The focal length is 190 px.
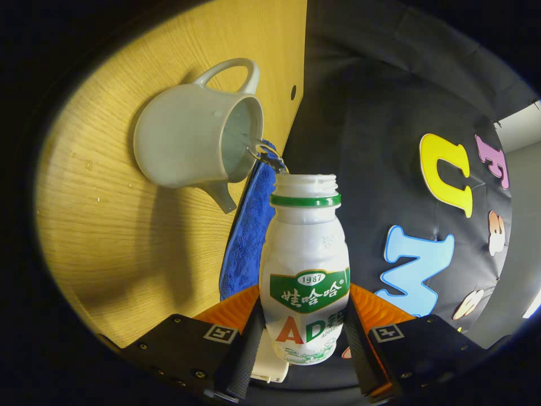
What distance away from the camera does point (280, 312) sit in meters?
0.086

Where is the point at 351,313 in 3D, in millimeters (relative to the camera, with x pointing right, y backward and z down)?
(45, -81, 76)

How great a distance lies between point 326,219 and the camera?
8.3 cm

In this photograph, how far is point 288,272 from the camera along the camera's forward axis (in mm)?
81

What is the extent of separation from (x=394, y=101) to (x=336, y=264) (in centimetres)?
65.7

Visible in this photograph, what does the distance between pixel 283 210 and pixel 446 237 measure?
58.7 cm

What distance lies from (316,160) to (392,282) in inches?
17.40

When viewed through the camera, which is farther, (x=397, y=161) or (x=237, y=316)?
(x=397, y=161)

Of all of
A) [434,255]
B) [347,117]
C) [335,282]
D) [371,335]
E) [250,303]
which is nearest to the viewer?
[371,335]

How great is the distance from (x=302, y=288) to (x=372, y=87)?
66.6cm

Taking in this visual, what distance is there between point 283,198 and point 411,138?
59.6cm

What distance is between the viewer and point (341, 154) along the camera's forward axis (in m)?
0.458

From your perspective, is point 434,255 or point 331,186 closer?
point 331,186

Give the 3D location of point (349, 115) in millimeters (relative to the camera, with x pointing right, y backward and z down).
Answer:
(240, -477, -326)

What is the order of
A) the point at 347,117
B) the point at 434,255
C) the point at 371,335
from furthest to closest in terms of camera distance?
the point at 347,117
the point at 434,255
the point at 371,335

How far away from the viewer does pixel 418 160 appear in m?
0.398

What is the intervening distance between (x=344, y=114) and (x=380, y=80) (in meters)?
0.215

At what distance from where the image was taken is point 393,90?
390 millimetres

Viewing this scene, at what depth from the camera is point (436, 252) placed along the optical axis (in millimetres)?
340

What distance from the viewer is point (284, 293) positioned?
0.082 metres

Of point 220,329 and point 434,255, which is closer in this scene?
point 220,329

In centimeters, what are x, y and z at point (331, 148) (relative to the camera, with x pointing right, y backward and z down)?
(16.6, -46.9, -17.7)

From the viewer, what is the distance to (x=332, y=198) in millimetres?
82
